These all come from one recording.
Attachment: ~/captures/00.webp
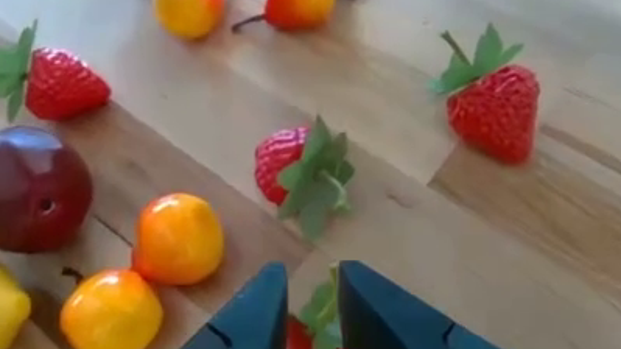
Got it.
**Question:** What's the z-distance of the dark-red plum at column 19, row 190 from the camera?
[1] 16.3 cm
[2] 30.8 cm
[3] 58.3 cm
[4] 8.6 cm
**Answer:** [1] 16.3 cm

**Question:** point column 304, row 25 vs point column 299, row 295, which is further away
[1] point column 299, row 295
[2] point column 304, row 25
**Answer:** [2] point column 304, row 25

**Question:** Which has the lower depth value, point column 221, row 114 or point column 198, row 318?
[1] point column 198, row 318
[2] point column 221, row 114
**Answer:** [1] point column 198, row 318

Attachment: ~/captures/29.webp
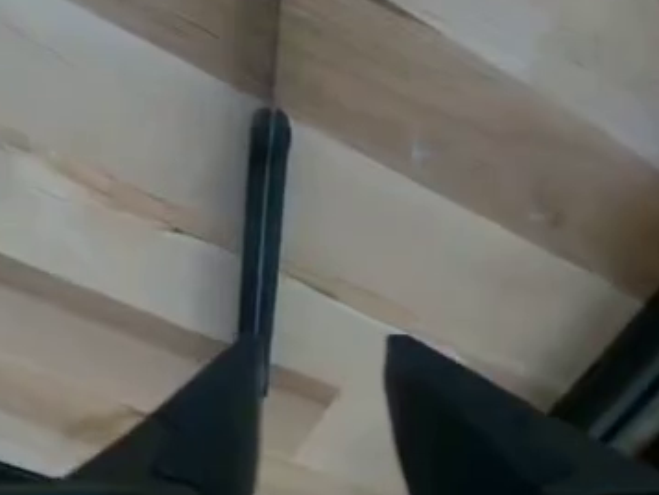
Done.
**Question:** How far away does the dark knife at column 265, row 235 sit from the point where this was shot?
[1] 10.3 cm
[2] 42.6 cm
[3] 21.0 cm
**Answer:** [3] 21.0 cm

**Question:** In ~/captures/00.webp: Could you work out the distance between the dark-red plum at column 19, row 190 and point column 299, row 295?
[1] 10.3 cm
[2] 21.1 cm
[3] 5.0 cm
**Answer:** [1] 10.3 cm

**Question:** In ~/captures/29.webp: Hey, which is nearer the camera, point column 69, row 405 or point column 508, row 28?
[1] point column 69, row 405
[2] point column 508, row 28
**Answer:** [2] point column 508, row 28

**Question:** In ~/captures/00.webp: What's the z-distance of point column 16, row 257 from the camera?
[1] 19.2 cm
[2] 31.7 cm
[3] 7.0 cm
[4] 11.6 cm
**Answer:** [1] 19.2 cm

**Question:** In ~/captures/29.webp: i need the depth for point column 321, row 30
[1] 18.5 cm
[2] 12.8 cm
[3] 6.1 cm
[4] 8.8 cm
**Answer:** [1] 18.5 cm

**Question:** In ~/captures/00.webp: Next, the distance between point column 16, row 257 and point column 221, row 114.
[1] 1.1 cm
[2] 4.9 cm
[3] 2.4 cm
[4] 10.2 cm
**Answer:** [4] 10.2 cm

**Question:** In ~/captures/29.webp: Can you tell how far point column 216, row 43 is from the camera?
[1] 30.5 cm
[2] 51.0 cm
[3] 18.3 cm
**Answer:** [3] 18.3 cm

